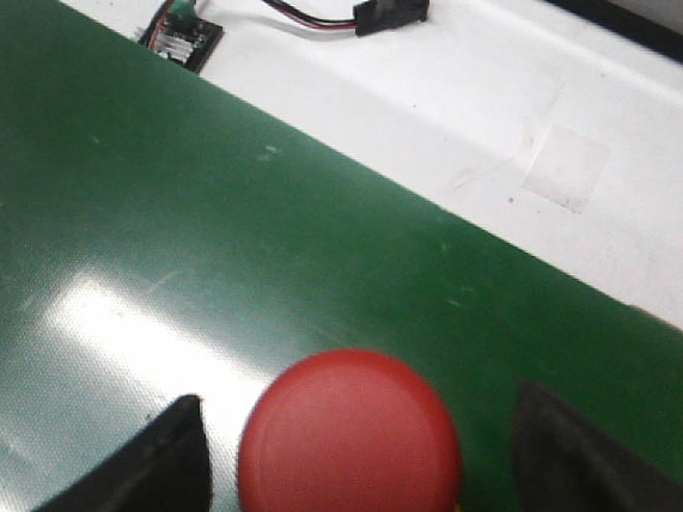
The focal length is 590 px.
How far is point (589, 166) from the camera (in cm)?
28.5
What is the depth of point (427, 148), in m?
0.28
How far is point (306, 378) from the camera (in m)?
0.11
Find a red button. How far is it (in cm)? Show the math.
Pixel: (349, 477)
Edges: (238, 461), (459, 461)
Apparent size = 459 − 238 = 221 px
True size ≈ 3.9 cm
Depth = focal length × true size ÷ apparent size = 590 × 3.9 ÷ 221 = 10.4 cm
